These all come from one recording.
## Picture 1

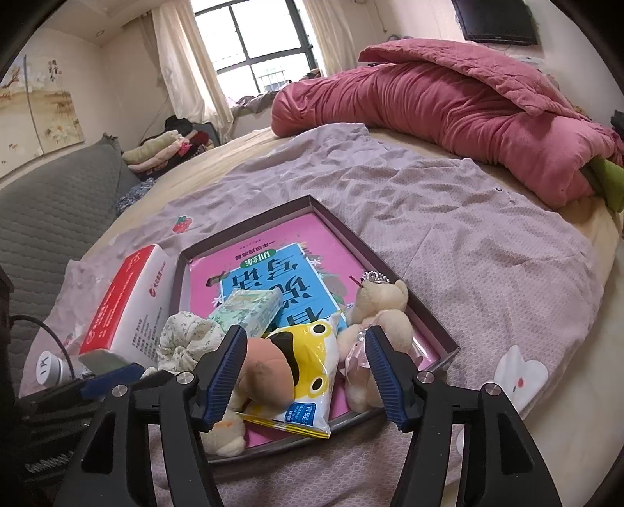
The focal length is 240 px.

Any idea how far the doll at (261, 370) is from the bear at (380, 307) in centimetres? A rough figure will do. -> The distance is about 10 centimetres.
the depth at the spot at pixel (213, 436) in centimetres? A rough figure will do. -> Roughly 12 centimetres from the viewpoint.
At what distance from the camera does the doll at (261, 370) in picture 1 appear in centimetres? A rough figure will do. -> About 13 centimetres from the camera.
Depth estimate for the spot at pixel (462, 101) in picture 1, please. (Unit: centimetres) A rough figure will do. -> Around 34 centimetres.
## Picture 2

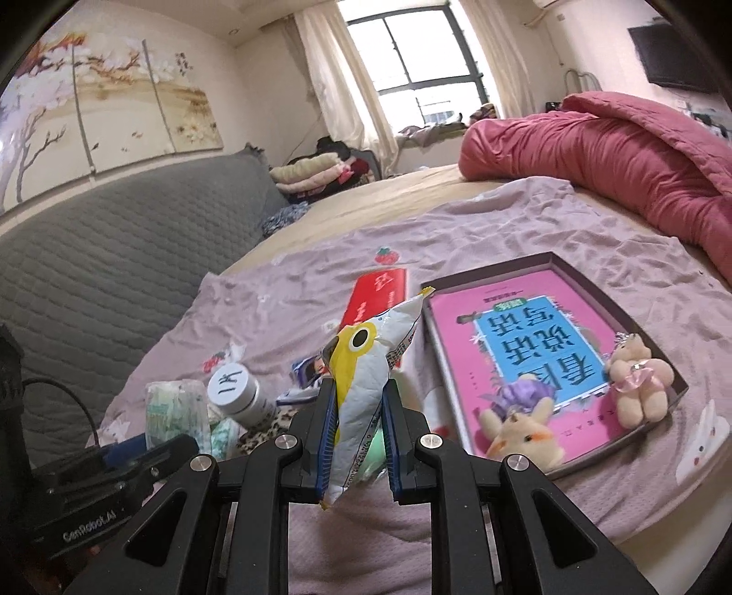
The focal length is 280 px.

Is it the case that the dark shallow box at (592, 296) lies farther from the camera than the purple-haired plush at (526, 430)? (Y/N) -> Y
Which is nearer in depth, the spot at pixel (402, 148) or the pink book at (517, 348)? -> The pink book at (517, 348), by the look of it.
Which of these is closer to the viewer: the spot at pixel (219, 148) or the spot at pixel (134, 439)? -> The nearer one is the spot at pixel (134, 439).
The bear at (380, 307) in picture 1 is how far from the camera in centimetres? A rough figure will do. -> I'd say 17 centimetres.
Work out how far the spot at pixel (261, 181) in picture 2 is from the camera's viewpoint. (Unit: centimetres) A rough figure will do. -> 162 centimetres, roughly.
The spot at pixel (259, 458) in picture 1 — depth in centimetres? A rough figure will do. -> 13 centimetres from the camera.
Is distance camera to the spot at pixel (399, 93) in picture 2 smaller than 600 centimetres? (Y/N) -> Y
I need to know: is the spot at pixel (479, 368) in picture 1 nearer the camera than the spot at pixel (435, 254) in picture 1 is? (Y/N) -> Y
